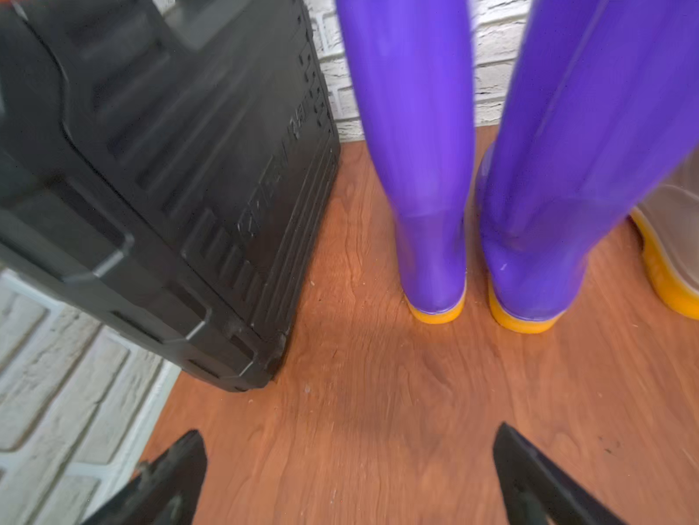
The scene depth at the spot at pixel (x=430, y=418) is 9.4 inches.
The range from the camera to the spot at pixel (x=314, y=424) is 10.1 inches.
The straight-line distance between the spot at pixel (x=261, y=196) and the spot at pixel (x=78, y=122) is 5.3 inches.
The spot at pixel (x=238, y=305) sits 8.9 inches from the camera.
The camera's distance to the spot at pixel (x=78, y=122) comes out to 5.0 inches.
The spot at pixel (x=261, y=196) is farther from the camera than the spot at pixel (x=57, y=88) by 5.3 inches.
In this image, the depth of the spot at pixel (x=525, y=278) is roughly 8.5 inches.
